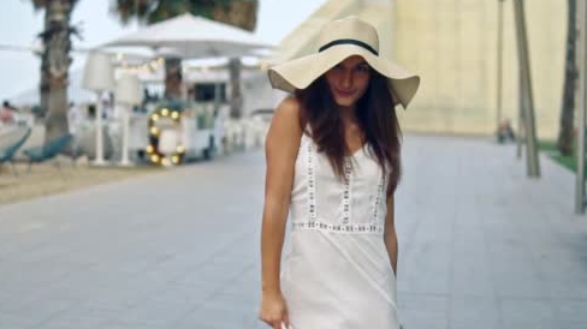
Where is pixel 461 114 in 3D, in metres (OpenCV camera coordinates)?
(7.81, -2.32, 51.68)

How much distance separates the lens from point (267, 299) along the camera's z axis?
10.5 feet

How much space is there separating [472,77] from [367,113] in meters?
49.8

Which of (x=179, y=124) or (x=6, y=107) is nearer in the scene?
(x=179, y=124)

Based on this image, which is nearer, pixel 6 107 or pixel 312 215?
pixel 312 215

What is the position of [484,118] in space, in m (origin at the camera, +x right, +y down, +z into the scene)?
(8.86, -2.15, 51.56)

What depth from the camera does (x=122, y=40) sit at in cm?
2212

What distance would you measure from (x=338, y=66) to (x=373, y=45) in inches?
5.5

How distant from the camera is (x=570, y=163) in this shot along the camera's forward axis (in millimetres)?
24986

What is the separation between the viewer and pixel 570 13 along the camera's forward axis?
27.1m

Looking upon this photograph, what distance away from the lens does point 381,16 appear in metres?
50.0

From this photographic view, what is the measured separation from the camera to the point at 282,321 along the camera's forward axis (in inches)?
126

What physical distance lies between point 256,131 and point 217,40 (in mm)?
7974

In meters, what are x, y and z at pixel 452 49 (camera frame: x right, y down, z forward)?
(7.56, -5.45, 52.64)

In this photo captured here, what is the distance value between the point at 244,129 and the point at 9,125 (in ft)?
26.5

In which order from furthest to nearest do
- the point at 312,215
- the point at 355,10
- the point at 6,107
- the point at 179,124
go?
the point at 355,10 > the point at 6,107 > the point at 179,124 > the point at 312,215

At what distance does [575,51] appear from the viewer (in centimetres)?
2664

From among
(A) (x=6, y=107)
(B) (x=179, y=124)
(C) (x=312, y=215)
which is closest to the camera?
(C) (x=312, y=215)

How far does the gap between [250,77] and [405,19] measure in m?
8.54

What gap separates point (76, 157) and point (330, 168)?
18.9 m

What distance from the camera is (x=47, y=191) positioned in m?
15.4

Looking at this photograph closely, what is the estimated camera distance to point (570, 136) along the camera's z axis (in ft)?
93.1

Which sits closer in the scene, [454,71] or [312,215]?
[312,215]
